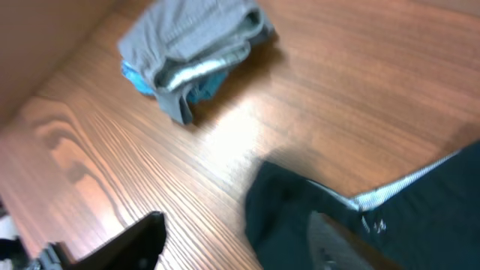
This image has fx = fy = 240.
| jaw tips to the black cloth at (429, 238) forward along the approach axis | 14.6 cm. |
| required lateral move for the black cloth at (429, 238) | Right. |
